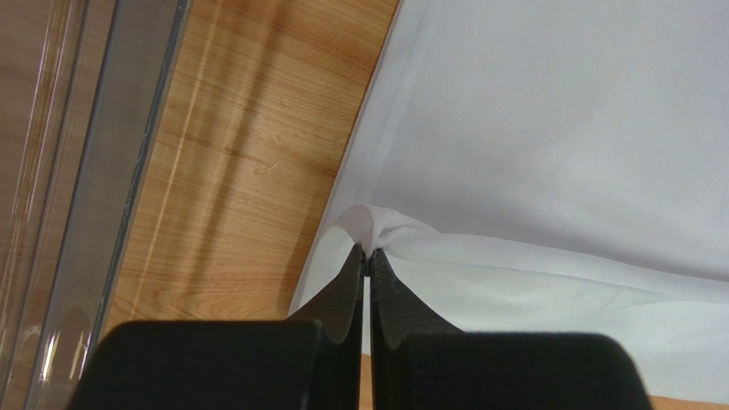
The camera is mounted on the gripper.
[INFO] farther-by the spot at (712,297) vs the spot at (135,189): 91 mm
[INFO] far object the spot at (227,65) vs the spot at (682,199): the spot at (682,199)
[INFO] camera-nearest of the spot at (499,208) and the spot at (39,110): the spot at (39,110)
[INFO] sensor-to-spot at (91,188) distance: 162 mm
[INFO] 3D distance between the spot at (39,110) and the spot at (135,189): 46 mm
